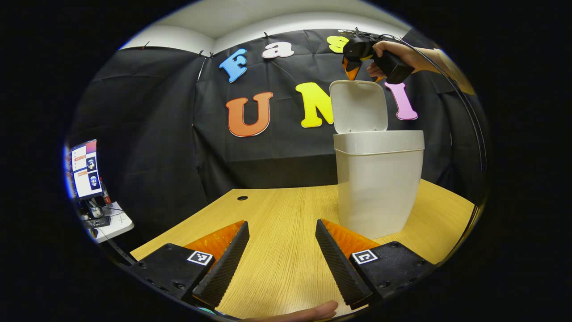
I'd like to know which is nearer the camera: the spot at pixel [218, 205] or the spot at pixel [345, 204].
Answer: That would be the spot at pixel [345, 204].
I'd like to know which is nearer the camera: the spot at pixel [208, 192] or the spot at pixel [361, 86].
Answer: That would be the spot at pixel [361, 86].
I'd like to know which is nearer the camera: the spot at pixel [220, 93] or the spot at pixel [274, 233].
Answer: That would be the spot at pixel [274, 233].
